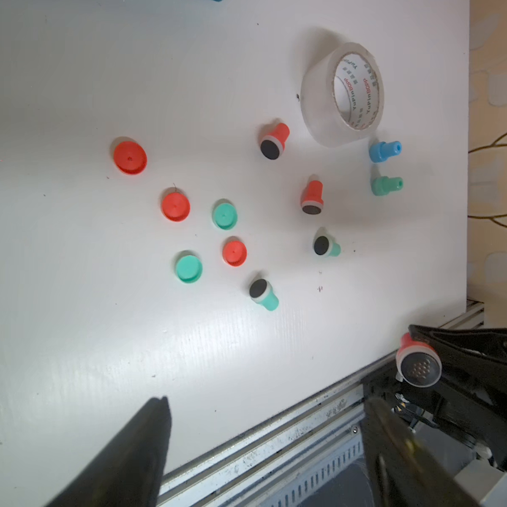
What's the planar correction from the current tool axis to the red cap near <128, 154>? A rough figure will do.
12 centimeters left, 5 centimeters up

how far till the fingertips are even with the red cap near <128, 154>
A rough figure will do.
Roughly 20 centimeters

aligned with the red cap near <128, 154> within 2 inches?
Nope

